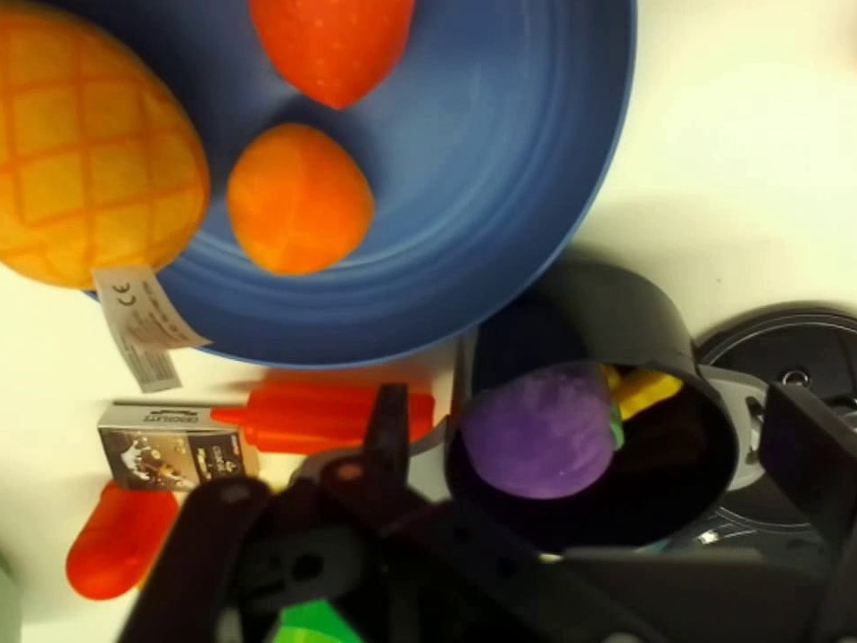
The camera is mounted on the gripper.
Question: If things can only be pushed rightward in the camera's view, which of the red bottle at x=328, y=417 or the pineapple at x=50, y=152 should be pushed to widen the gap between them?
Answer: The red bottle

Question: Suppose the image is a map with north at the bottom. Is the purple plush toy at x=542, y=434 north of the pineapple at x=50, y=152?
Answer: Yes

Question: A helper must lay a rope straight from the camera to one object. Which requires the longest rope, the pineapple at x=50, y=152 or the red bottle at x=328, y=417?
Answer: The red bottle

